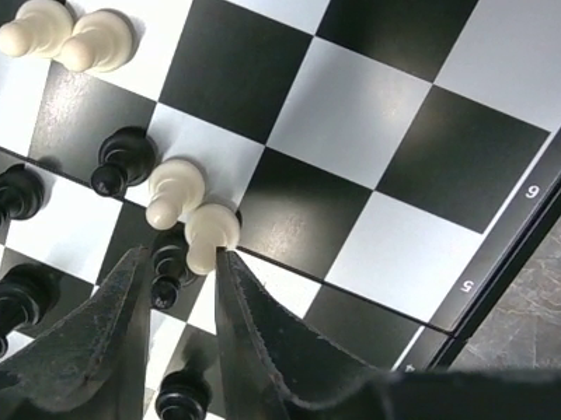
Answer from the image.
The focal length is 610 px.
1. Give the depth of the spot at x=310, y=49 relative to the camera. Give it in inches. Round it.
6 in
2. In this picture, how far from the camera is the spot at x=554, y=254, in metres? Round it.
0.19 m
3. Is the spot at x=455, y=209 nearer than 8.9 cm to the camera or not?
no
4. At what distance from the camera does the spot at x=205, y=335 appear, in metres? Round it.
0.19 m
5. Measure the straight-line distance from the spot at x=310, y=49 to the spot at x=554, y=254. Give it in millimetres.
98 mm
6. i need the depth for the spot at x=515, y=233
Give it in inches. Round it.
7 in
